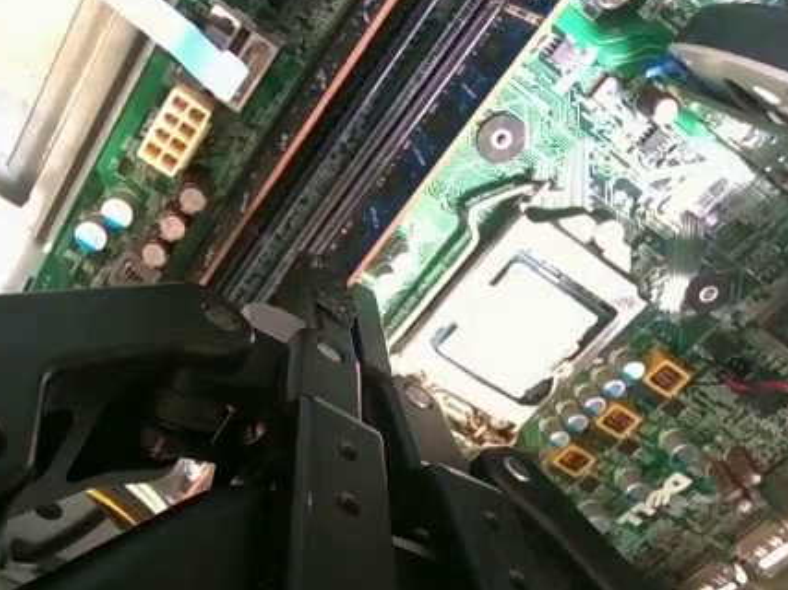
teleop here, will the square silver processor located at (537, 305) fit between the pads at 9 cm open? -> yes
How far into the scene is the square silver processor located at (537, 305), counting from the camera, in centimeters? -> 19.6 cm
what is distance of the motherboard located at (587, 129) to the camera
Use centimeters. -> 17.7 cm
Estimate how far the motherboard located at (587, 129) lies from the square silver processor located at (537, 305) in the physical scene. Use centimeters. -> 4.6 cm
